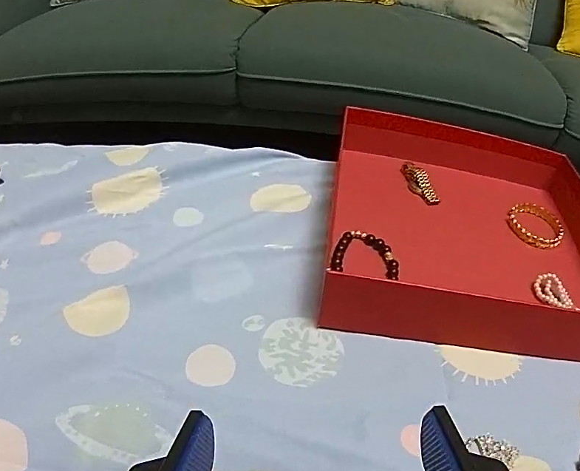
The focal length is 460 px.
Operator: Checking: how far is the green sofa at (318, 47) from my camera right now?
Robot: about 88.2 cm
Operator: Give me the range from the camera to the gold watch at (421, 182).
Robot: about 41.7 cm
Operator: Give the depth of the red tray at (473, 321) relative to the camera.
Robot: about 26.3 cm
